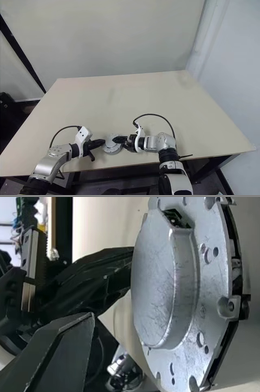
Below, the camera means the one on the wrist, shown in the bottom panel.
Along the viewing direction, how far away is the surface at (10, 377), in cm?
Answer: 6.5 cm
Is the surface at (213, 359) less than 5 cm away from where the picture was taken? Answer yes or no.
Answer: No
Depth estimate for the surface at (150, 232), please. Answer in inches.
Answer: 4.6 in
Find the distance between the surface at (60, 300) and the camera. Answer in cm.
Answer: 17.2 cm
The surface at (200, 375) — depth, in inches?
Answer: 3.7 in
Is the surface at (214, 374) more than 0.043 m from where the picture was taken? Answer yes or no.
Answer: Yes
